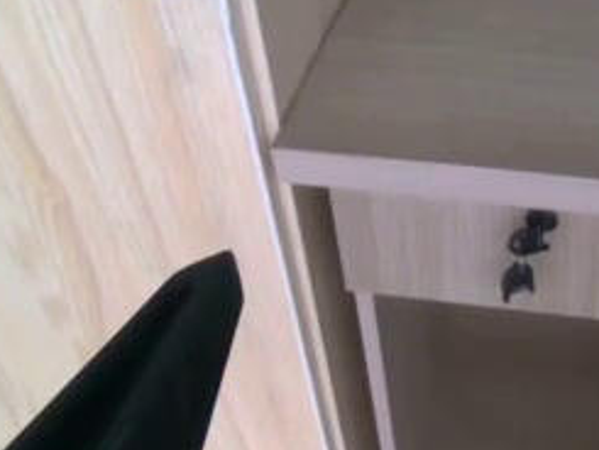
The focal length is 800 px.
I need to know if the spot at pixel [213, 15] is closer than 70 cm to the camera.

Yes.

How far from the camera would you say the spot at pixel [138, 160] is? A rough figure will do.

Approximately 59 cm.

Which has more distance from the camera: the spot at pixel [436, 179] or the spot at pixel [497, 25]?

The spot at pixel [497, 25].

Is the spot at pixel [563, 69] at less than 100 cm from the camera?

Yes.

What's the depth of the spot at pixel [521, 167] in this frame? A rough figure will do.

Approximately 49 cm.

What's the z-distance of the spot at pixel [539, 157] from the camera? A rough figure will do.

Approximately 50 cm.

